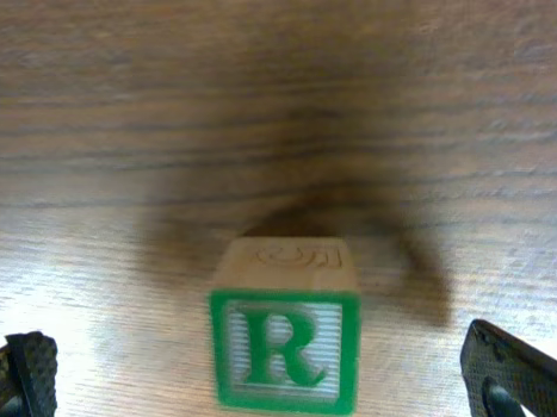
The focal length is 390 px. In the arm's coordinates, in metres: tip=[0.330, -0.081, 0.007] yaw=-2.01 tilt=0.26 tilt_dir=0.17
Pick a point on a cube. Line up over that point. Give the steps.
Cube: at (285, 299)
Spot straight below the gripper: (244, 352)
Error right in the image: about 0.010 m
Error up in the image: about 0.021 m
Image right, in the arm's axes = (cos(yaw), sin(yaw)) = (cos(-2.01), sin(-2.01)) = (-0.425, -0.905)
Image up, in the arm's axes = (-sin(yaw), cos(yaw)) = (0.905, -0.425)
Move = error right * image right + error up * image up = 0.010 * (-0.425, -0.905) + 0.021 * (0.905, -0.425) = (0.015, -0.018) m
New position = tip + move = (0.330, -0.081) + (0.015, -0.018) = (0.345, -0.099) m
Length of the move = sqrt(0.015^2 + (-0.018)^2) = 0.023 m
Already lined up (within 0.02 m)? 0.023 >= 0.02, so no
